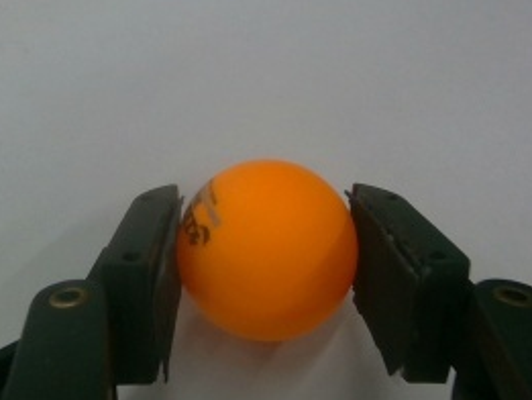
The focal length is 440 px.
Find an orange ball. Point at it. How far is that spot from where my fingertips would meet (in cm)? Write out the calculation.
Where the fingertips would meet: pixel (260, 223), depth ≈ 11.4 cm
Orange ball: pixel (266, 233), depth ≈ 7.2 cm
Ahead = object depth - fingertip depth = 7.2 - 11.4 = -4.2 cm
Right of the fingertips ≈ -0.3 cm
Down from the fingertips ≈ -0.1 cm
Distance = sqrt(ahead^2 + right^2 + down^2) = sqrt((-4.2)^2 + (-0.3)^2 + (-0.1)^2) = 4.2 cm
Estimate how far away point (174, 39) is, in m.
0.17
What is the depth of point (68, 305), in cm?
6.6
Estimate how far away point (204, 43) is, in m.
0.17
